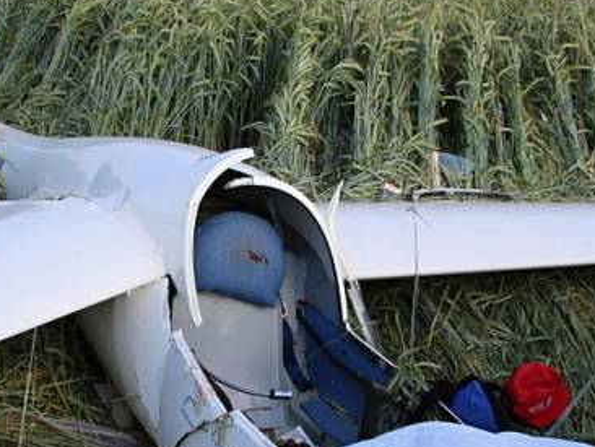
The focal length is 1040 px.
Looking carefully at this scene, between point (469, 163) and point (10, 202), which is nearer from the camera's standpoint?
point (10, 202)

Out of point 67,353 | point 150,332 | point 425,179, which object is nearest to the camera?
point 150,332

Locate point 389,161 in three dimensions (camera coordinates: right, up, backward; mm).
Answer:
(436, 296, -5131)

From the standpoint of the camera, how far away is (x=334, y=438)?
3558 mm

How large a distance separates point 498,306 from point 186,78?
6.58 ft

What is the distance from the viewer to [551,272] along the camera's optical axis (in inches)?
192

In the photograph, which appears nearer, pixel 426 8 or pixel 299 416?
pixel 299 416

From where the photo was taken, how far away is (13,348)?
13.1 ft

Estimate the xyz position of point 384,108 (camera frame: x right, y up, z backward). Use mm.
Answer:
(437, 588, -5451)

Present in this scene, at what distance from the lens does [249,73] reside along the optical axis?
5.70 meters

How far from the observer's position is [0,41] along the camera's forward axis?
6588 mm

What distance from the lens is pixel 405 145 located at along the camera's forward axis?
17.2 ft

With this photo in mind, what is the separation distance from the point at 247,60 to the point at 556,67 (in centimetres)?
163

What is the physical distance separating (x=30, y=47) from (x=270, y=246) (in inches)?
125

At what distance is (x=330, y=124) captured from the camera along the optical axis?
5.52 meters

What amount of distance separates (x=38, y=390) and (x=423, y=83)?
265cm

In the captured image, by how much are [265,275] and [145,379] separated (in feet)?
2.00

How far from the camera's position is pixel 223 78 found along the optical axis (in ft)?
18.1

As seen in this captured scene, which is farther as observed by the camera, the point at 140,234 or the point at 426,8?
the point at 426,8

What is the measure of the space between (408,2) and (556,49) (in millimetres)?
873

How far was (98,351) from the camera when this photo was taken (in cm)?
386

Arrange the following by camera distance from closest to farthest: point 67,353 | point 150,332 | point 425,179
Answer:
1. point 150,332
2. point 67,353
3. point 425,179

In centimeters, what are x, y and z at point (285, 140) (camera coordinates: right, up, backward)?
(-6, 40, -505)
